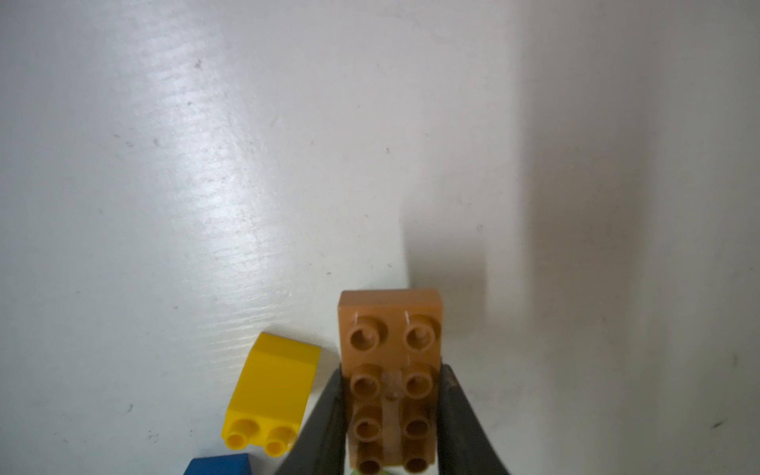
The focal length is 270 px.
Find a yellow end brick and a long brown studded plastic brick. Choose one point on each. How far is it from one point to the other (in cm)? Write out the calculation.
Yellow end brick: pixel (270, 396), depth ≈ 11.8 cm
Long brown studded plastic brick: pixel (389, 322), depth ≈ 8.3 cm
Difference in the image plane ≈ 6.7 cm
Depth difference = 11.8 - 8.3 = 3.5 cm
Total distance = √(difference in the image plane² + depth difference²) = √(6.7² + 3.5²) = 7.6 cm
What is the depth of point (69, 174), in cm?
10.6
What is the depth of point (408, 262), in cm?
13.4
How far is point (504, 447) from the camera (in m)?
0.19
